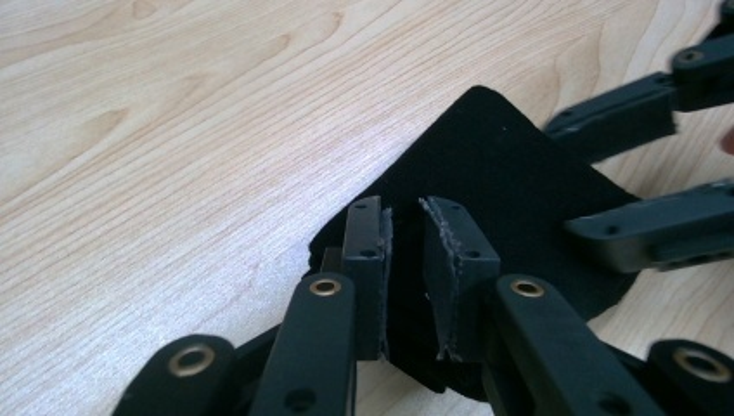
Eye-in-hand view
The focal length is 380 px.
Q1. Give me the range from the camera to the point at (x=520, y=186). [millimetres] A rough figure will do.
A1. Roughly 103 mm

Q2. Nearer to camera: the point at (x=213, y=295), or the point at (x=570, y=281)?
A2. The point at (x=570, y=281)

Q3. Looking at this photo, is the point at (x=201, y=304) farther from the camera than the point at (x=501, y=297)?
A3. Yes

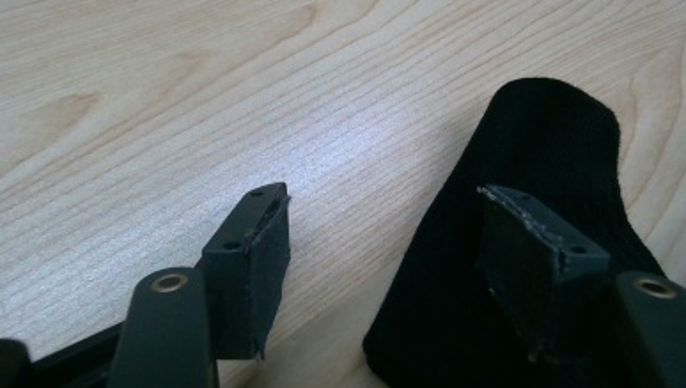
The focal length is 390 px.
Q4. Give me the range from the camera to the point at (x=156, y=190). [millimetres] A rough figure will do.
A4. Roughly 109 mm

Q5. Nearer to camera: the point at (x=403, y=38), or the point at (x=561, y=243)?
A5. The point at (x=561, y=243)

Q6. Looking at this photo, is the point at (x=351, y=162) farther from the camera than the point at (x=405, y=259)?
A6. Yes

